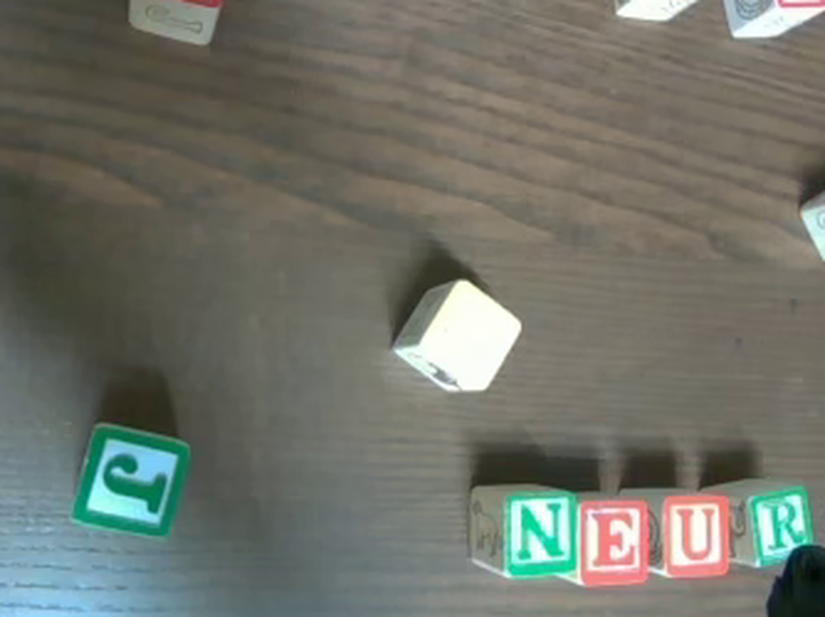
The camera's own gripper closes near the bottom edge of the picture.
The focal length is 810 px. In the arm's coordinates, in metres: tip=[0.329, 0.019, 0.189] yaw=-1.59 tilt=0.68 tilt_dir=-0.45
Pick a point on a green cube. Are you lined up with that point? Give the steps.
Green cube: pixel (134, 467)
Spot straight below the gripper: (186, 482)
Offset right in the picture ≈ -0.019 m
Offset up in the picture ≈ 0.007 m
Picture right, in the arm's axes = (cos(yaw), sin(yaw)) = (cos(-1.59), sin(-1.59)) = (-0.019, -1.000)
Picture up, in the arm's axes = (-sin(yaw), cos(yaw)) = (1.000, -0.019)
Move = offset right · picture right + offset up · picture up = -0.019 · (-0.019, -1.000) + 0.007 · (1.000, -0.019) = (0.007, 0.019) m
Target = tip + move = (0.329, 0.019) + (0.007, 0.019) = (0.336, 0.038) m
Length of the move = √(0.007² + 0.019²) = 0.02025 m
Lined up (within 0.02 m)? 0.02025 ≥ 0.02, so no
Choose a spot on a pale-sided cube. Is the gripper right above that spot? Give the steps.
Pale-sided cube: pixel (458, 334)
Spot straight below the gripper: (186, 482)
Offset right in the picture ≈ 0.089 m
Offset up in the picture ≈ 0.054 m
Picture right, in the arm's axes = (cos(yaw), sin(yaw)) = (cos(-1.59), sin(-1.59)) = (-0.019, -1.000)
Picture up, in the arm's axes = (-sin(yaw), cos(yaw)) = (1.000, -0.019)
Move = offset right · picture right + offset up · picture up = 0.089 · (-0.019, -1.000) + 0.054 · (1.000, -0.019) = (0.052, -0.090) m
Target = tip + move = (0.329, 0.019) + (0.052, -0.090) = (0.381, -0.071) m
Length of the move = √(0.052² + (-0.090)²) = 0.104 m
Lined up (within 0.02 m)? 0.104 ≥ 0.02, so no
